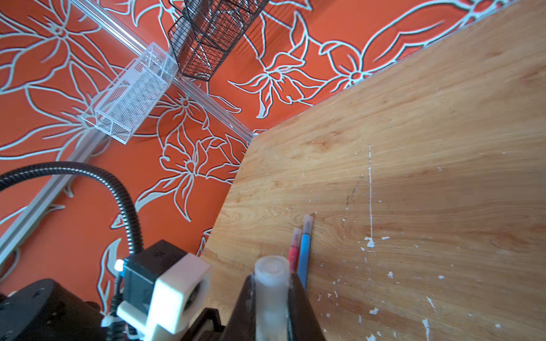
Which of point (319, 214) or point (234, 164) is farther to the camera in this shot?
point (234, 164)

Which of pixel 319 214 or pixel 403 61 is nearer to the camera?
pixel 319 214

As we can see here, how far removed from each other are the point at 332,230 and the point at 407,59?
35.8cm

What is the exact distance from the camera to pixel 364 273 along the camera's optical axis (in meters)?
0.274

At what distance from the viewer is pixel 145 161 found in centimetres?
66.4

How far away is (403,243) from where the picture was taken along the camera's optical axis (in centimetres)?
25.8

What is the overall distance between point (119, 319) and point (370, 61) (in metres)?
0.586

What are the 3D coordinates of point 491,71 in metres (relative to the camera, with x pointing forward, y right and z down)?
(0.281, 0.301, -0.128)

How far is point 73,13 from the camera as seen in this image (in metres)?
0.602

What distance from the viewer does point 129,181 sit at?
63.0cm

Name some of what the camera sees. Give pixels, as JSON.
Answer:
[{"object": "stubby clear-whitish cap", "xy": [271, 269]}]

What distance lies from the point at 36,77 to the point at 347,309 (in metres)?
0.870

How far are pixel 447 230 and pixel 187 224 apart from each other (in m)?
0.701

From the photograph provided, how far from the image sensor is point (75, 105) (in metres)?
0.576

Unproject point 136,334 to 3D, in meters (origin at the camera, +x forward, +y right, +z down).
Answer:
(0.138, -0.091, 0.103)

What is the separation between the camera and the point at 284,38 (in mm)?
512

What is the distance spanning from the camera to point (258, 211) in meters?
0.551

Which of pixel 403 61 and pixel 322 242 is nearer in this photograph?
pixel 322 242
